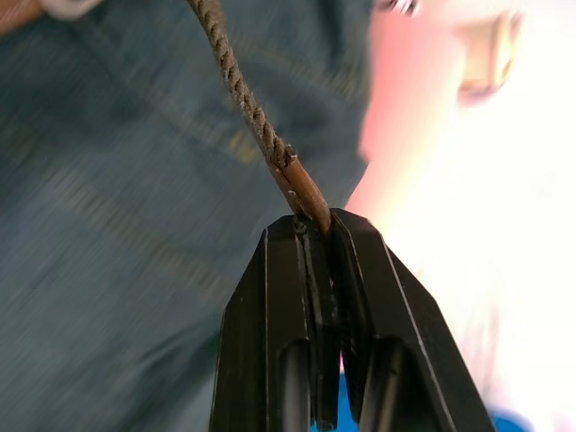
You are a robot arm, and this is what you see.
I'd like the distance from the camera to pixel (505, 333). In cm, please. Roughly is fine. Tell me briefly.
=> In this image, the depth of pixel (505, 333) is roughly 46 cm.
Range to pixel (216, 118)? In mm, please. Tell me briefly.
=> Pixel (216, 118) has a depth from the camera of 214 mm.
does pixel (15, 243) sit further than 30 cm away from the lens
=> nope
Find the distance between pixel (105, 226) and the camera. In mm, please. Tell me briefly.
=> The range from the camera to pixel (105, 226) is 170 mm.
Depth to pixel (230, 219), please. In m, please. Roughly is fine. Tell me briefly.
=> In camera coordinates, pixel (230, 219) has a depth of 0.23 m.
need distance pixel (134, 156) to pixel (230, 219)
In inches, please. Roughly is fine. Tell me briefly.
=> distance from pixel (134, 156) to pixel (230, 219) is roughly 3 in
